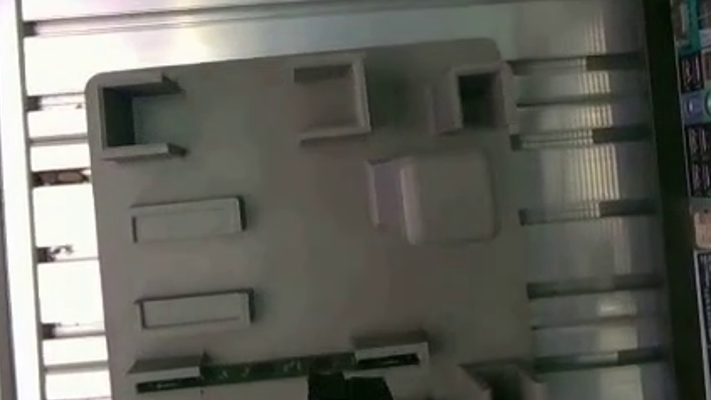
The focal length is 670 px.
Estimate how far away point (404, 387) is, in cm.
33.9
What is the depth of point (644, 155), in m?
0.355
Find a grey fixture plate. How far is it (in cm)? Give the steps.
Pixel: (273, 158)
Opposite edges: (101, 280), (525, 241)
Size in pixels = sqrt((525 - 101)^2 + (280 - 241)^2) = 426 px
Physical size: about 21.9 cm
Distance from the camera = focal length * physical size / size in pixels = 670 * 21.9 / 426 = 34.4 cm
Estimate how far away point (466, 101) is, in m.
0.339
